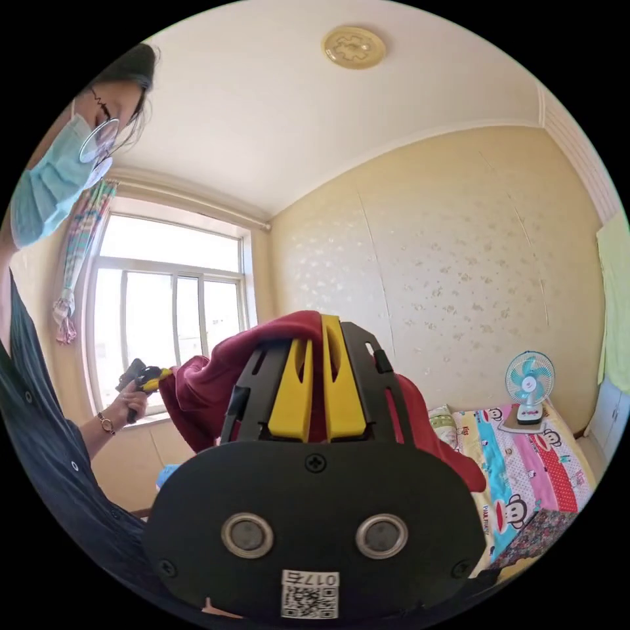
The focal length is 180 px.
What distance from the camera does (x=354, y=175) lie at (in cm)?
159.4

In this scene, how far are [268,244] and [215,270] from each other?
832 millimetres

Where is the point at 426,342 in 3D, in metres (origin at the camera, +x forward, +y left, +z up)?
(1.293, -0.879, -0.167)

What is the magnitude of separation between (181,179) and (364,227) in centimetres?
203.9

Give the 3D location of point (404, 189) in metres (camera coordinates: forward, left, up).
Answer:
(1.313, -0.822, 1.206)

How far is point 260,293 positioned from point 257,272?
0.270 metres

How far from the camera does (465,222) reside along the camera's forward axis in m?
1.041

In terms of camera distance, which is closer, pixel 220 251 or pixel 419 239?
pixel 419 239

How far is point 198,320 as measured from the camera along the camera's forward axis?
175.7 cm

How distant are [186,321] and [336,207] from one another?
2.010 m

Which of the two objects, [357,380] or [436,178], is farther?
[436,178]

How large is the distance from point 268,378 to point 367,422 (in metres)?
0.045

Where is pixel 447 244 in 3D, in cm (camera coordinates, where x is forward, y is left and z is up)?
(116.3, -105.3, 61.1)

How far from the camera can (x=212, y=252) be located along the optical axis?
6.512ft

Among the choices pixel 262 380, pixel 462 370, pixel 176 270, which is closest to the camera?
pixel 262 380

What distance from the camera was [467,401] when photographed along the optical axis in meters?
1.034

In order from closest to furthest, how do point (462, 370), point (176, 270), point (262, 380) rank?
point (262, 380), point (462, 370), point (176, 270)

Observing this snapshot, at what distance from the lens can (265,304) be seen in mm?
2273

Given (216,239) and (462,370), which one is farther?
(216,239)

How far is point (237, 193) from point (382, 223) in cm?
173.7

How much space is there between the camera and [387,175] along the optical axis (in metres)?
1.387

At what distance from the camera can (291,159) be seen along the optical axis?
4.787ft

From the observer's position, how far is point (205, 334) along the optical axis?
1789 mm
